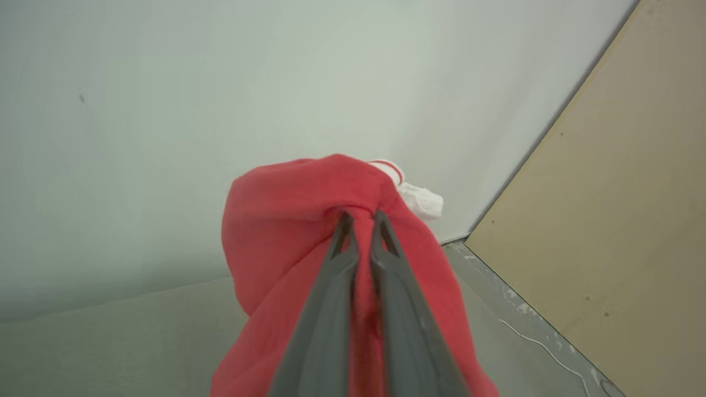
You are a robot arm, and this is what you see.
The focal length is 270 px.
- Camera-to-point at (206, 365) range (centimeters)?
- About 34.3cm.
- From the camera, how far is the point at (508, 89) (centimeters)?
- About 77.7cm.
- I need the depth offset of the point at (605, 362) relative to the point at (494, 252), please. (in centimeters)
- About -33.3cm.
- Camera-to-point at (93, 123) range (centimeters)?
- About 33.1cm.
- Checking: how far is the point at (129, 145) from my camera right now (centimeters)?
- About 36.9cm.
